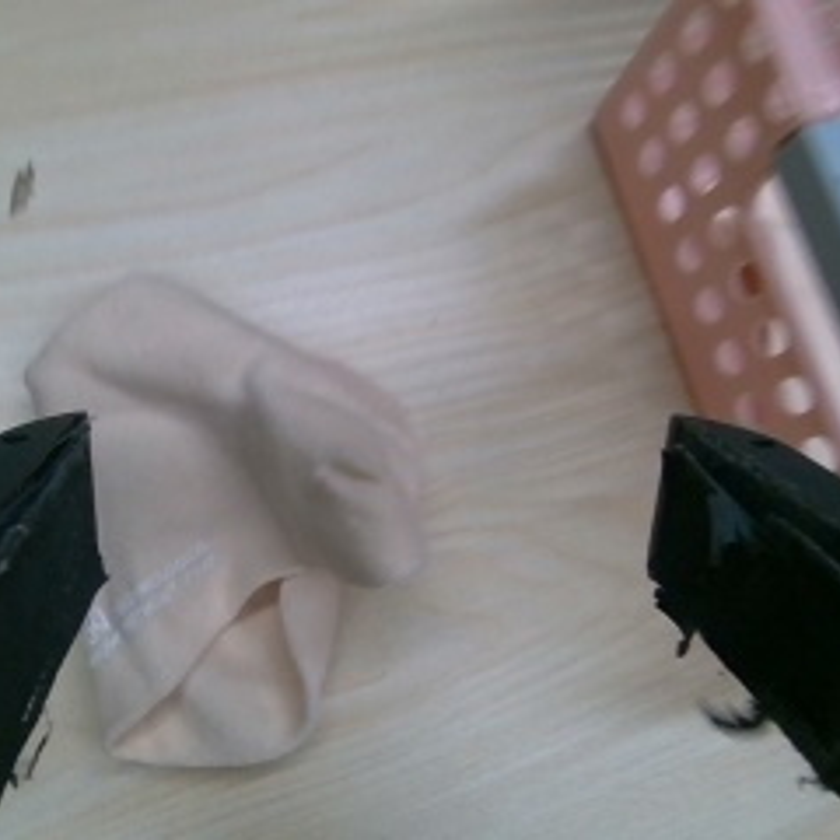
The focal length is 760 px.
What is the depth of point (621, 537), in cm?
20.7
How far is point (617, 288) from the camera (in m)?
0.225
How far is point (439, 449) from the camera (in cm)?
20.7
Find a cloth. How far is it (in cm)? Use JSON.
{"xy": [257, 544], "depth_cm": 19.2}
